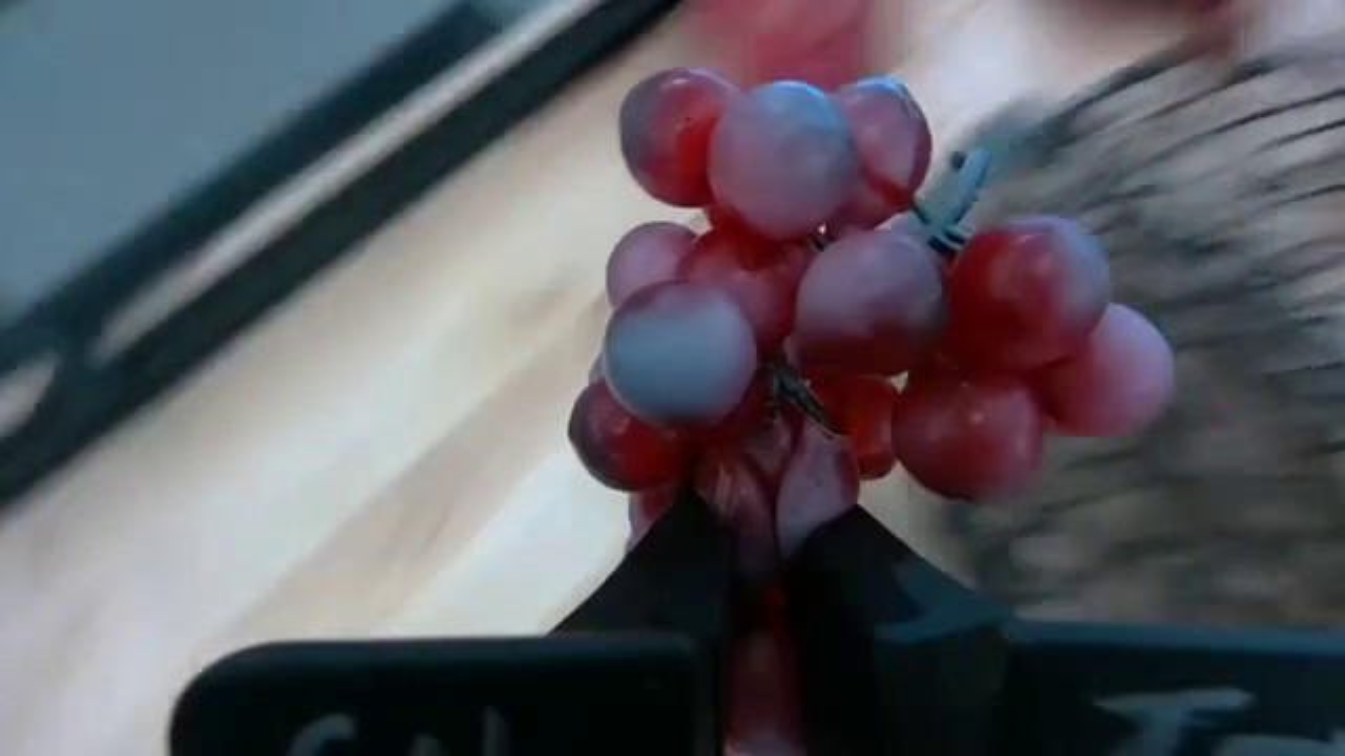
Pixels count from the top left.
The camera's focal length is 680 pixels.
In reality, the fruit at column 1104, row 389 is 1.8 centimeters wide.
